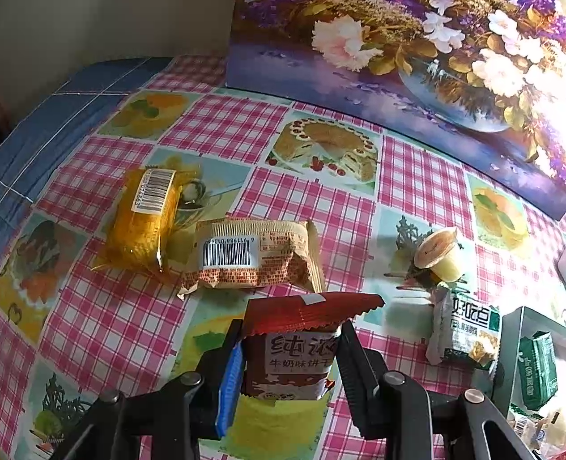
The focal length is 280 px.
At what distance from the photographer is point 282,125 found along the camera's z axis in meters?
0.31

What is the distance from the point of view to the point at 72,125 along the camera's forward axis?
1.003 feet

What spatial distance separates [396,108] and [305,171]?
6.37 inches

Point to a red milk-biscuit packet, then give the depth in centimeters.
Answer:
(297, 352), 10.0 centimeters

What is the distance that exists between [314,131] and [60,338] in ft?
1.09

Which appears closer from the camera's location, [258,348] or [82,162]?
[258,348]

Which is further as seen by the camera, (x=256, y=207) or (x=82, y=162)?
(x=82, y=162)

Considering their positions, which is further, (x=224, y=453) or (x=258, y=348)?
(x=224, y=453)

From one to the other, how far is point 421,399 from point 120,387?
7.53 inches

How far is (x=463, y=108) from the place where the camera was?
270 mm

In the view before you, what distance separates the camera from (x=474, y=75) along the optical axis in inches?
9.34

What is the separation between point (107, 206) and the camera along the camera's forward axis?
230mm

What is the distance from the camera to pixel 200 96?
33.9cm

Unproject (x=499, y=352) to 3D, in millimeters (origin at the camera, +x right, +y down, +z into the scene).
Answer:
(201, 107, 175)

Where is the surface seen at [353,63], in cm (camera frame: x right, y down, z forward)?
(8.5, -20.9, 28.7)

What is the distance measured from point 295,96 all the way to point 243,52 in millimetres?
97

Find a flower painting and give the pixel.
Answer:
(424, 30)

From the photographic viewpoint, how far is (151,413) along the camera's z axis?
0.06m

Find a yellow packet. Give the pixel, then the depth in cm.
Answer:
(142, 223), 17.7 cm

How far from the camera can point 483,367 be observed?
0.15 m

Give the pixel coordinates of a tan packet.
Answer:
(253, 258)
